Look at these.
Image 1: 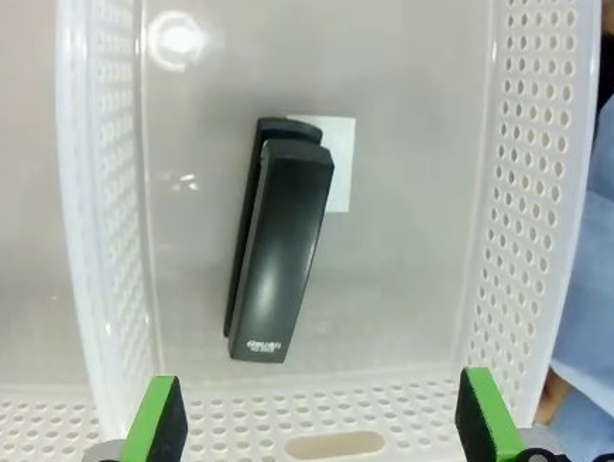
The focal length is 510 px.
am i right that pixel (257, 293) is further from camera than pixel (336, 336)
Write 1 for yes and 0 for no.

0

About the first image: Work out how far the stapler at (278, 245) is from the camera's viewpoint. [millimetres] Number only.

218

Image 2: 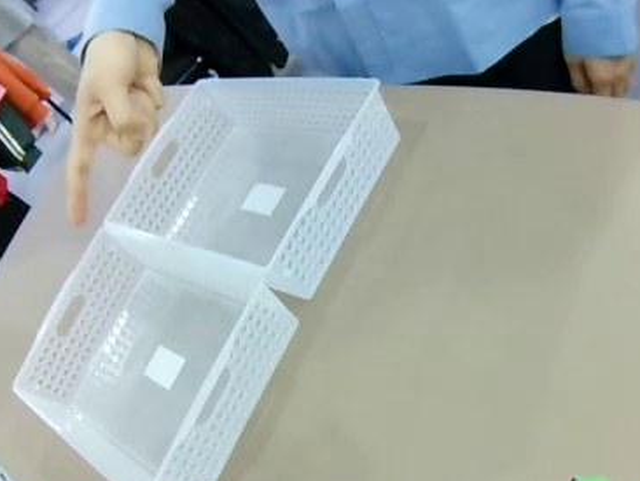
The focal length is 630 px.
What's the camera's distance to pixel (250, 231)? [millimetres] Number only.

672

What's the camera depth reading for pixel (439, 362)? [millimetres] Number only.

473

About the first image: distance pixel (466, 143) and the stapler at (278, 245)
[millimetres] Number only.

123

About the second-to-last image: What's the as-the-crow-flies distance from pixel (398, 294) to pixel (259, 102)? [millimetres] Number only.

133

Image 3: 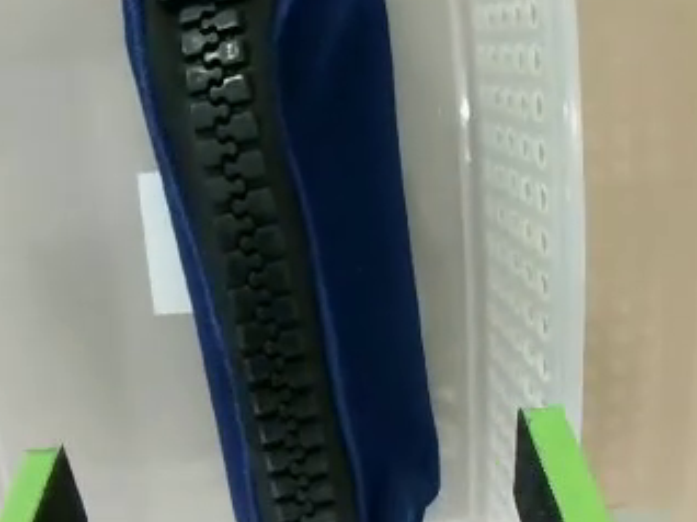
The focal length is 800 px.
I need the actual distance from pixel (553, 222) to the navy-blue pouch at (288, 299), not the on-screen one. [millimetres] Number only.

77

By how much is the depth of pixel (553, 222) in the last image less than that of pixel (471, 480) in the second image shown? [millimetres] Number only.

204

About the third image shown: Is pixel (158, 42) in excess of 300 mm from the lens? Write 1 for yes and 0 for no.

0

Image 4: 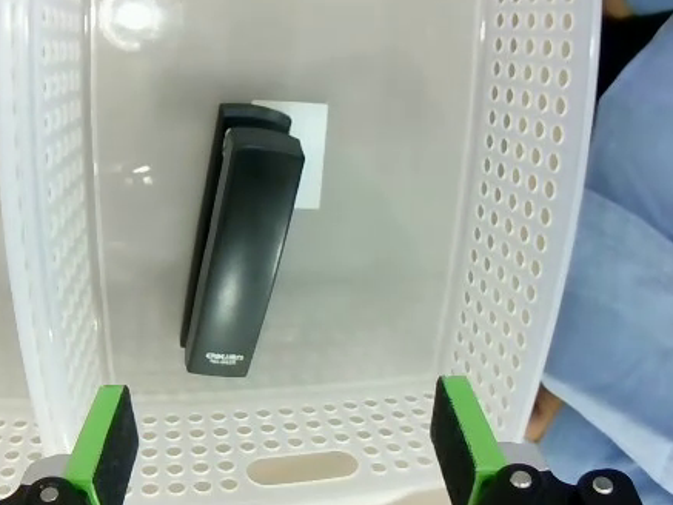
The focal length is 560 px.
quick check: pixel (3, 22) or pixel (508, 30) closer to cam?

pixel (3, 22)

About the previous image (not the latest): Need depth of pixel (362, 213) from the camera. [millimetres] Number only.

218

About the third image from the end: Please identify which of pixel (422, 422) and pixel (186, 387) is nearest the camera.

pixel (422, 422)

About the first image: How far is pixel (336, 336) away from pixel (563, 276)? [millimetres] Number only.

132

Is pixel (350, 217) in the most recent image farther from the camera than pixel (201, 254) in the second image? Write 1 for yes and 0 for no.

0

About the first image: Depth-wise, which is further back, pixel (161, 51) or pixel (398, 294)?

pixel (398, 294)

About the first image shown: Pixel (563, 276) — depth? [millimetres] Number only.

224

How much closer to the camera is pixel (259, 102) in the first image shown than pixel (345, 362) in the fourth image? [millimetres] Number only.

53

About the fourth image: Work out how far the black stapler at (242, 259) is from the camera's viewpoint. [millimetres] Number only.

214

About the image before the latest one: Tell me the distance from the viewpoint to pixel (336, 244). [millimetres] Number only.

199

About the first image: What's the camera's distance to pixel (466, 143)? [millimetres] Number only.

267

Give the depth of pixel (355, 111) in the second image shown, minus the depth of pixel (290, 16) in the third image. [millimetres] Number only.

452

